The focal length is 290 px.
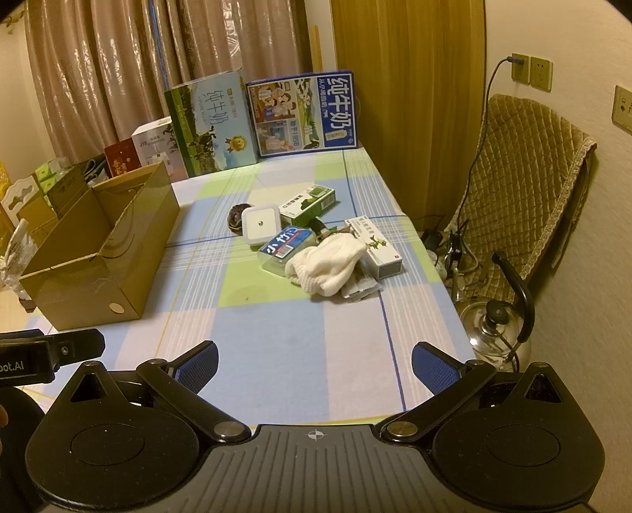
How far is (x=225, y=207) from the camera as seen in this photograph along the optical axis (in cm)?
60.7

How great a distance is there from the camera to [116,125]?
133.5 centimetres

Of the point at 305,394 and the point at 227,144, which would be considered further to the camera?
the point at 227,144

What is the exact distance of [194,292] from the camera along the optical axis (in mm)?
425

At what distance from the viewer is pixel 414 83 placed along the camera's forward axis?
0.729 meters

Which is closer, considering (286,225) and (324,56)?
(286,225)

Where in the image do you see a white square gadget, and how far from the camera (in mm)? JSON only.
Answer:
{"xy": [261, 225], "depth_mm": 477}

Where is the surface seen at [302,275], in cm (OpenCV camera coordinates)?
(-1.5, 0.2, 36.6)

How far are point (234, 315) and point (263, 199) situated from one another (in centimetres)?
31.2

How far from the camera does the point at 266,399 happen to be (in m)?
0.290

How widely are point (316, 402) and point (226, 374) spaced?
111mm

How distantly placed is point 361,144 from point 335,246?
0.553 m

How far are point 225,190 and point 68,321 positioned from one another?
0.461 meters

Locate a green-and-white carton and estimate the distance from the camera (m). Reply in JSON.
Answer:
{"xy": [310, 201], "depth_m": 0.519}

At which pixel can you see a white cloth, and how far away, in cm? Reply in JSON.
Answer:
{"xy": [328, 266], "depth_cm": 35.8}

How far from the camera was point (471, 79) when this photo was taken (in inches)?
28.01

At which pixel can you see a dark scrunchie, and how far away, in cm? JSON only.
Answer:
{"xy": [237, 215], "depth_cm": 51.0}

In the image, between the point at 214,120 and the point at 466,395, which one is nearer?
the point at 466,395

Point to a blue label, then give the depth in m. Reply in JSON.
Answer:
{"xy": [286, 247], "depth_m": 0.431}

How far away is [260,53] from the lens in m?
1.256

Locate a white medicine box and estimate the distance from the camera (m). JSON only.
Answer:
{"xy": [375, 251], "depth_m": 0.407}

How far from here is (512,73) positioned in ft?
1.852

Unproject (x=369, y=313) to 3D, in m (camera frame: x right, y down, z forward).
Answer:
(0.068, 0.051, 0.361)
